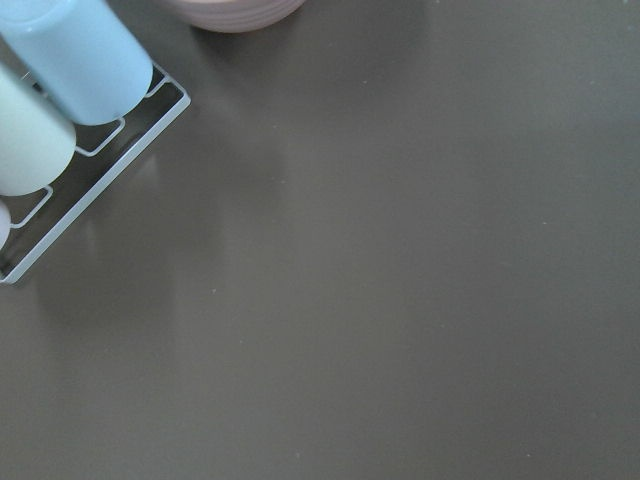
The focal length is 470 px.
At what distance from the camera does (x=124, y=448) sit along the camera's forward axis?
378mm

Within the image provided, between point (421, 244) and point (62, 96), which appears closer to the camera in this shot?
point (62, 96)

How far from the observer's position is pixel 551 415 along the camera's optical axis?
369 millimetres

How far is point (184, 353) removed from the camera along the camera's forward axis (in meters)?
0.390

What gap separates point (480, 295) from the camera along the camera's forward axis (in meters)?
0.388

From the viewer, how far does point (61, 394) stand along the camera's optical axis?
1.273 ft

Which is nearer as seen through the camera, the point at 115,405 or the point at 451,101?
the point at 115,405

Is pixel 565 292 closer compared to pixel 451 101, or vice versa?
pixel 565 292

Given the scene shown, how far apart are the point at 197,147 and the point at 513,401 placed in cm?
34.4

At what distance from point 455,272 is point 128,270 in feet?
0.920

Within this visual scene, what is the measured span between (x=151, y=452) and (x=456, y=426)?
247 millimetres

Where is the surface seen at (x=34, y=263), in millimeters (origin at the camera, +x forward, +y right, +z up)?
(408, -252, -18)

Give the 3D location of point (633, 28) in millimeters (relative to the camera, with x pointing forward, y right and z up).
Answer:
(422, 286, 196)

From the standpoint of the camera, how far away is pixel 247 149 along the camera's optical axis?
41.9 cm

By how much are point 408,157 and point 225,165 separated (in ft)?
0.535

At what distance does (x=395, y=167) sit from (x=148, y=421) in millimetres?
298

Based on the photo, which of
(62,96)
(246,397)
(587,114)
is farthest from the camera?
(587,114)

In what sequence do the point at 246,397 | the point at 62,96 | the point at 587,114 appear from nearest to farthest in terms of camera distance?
the point at 62,96
the point at 246,397
the point at 587,114

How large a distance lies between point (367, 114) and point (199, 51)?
0.557 ft

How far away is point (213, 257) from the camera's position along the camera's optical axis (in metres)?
0.403

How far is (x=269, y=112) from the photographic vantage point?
42.4 cm

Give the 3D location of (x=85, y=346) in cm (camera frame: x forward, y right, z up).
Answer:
(39.4, -19.9, -8.8)

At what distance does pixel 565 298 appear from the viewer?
1.261 feet
